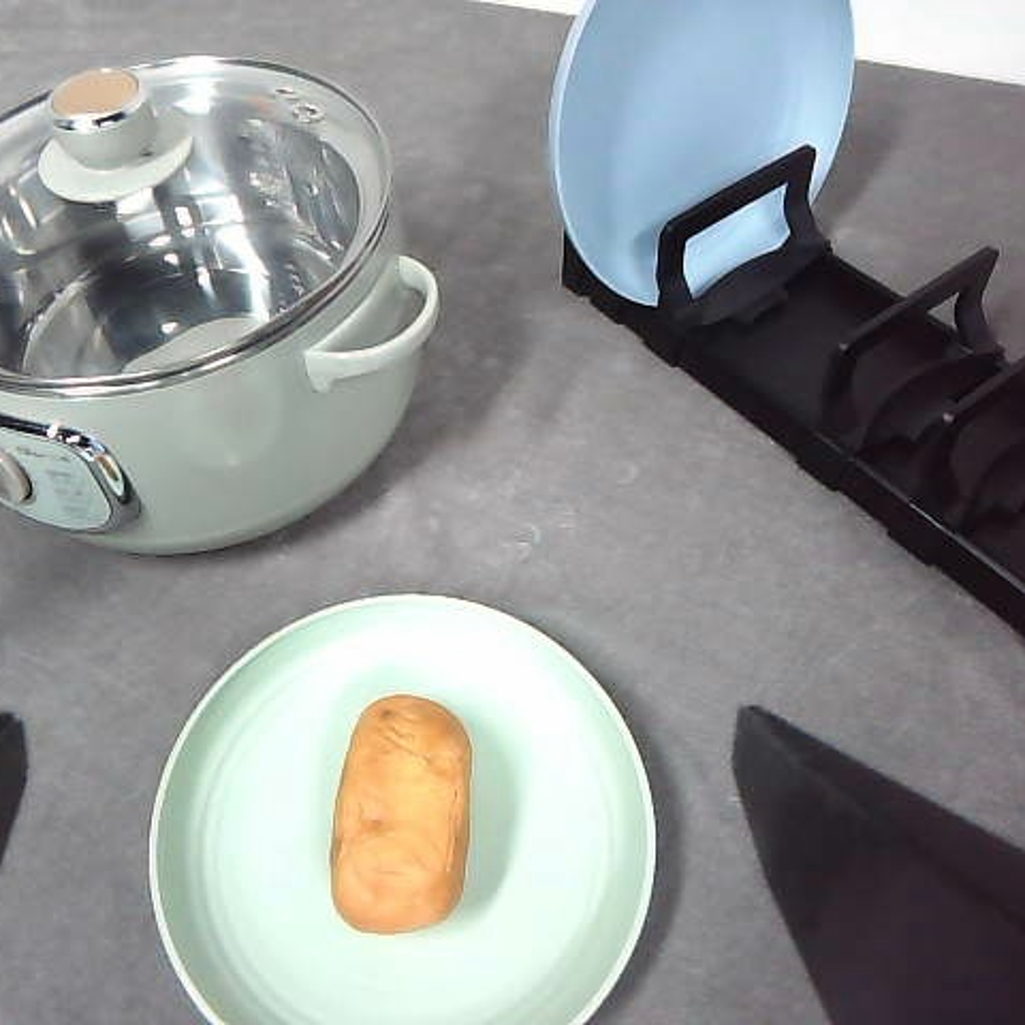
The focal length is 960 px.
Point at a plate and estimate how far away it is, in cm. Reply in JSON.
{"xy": [534, 949], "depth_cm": 36.6}
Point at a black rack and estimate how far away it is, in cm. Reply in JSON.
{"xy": [904, 406], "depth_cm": 48.2}
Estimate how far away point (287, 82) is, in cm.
49.9
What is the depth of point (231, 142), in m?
0.522
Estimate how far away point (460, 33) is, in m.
0.781
